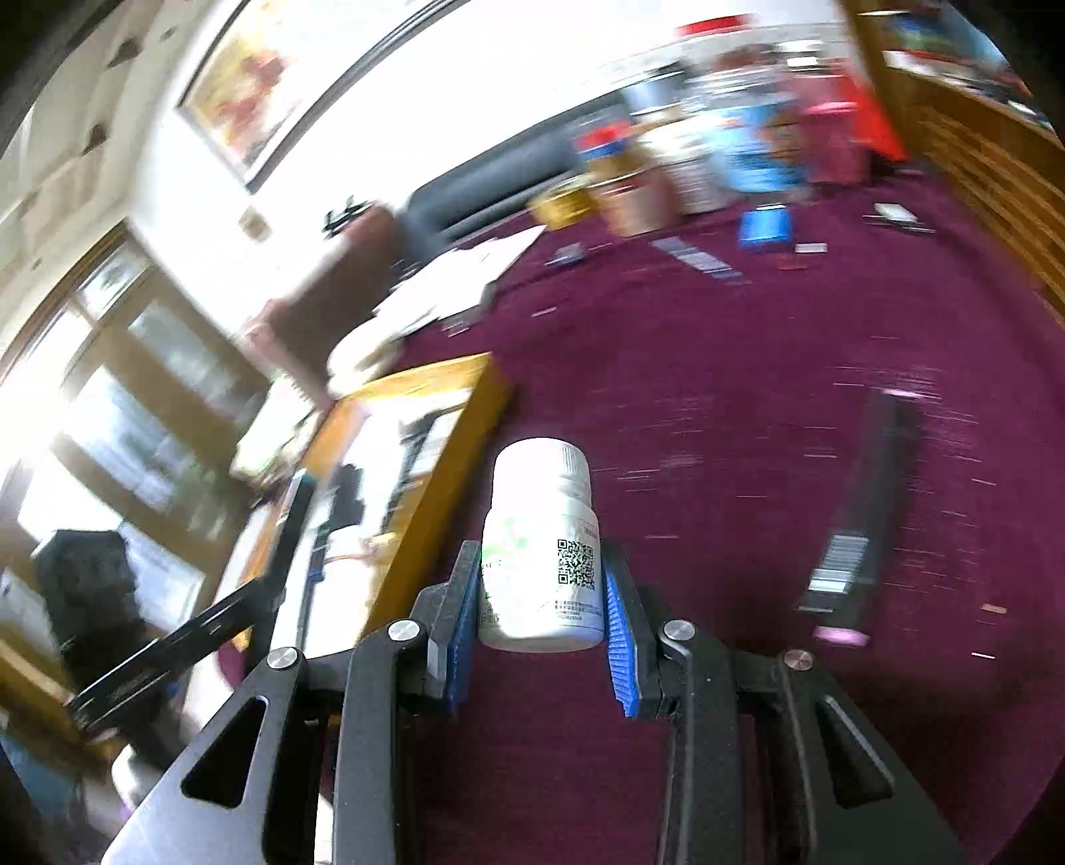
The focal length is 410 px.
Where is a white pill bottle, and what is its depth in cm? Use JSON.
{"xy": [541, 575], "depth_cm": 9.3}
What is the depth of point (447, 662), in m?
0.068
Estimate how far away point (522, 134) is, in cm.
125.0
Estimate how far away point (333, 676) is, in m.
0.064
